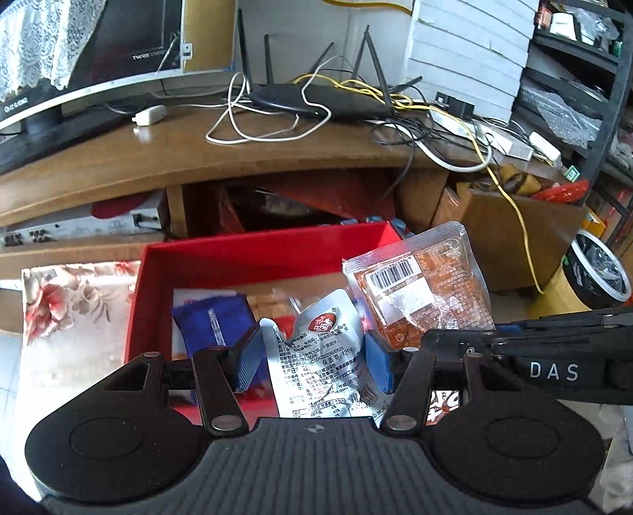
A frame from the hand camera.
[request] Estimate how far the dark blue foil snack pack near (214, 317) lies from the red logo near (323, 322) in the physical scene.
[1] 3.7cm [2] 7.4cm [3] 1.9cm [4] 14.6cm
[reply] [4] 14.6cm
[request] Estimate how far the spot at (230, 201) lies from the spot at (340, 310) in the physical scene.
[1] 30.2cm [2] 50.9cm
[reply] [1] 30.2cm
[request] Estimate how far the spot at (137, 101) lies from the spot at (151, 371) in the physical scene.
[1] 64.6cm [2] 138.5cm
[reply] [1] 64.6cm
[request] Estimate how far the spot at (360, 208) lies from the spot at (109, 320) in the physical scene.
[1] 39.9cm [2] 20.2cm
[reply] [1] 39.9cm
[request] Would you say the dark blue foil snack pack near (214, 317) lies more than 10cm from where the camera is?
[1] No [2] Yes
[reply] [2] Yes
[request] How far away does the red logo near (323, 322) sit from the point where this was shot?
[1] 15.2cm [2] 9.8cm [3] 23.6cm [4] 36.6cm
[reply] [1] 15.2cm
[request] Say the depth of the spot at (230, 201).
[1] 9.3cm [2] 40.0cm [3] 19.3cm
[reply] [2] 40.0cm
